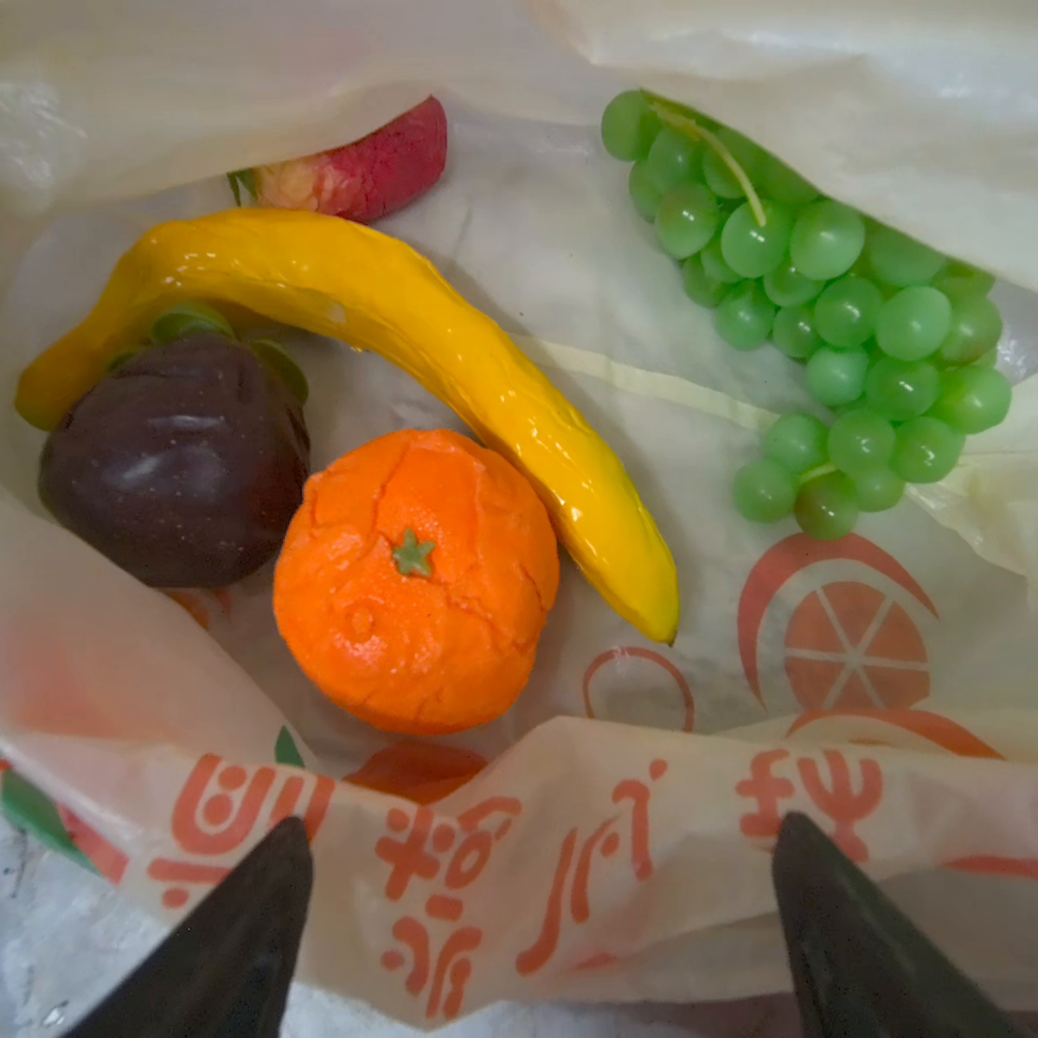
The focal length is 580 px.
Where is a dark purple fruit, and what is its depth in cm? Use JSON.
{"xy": [173, 466], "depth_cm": 13.2}
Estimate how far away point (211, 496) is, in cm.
13.6
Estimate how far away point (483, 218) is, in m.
0.213
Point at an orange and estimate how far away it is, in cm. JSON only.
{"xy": [415, 571], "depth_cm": 12.4}
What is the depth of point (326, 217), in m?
0.169
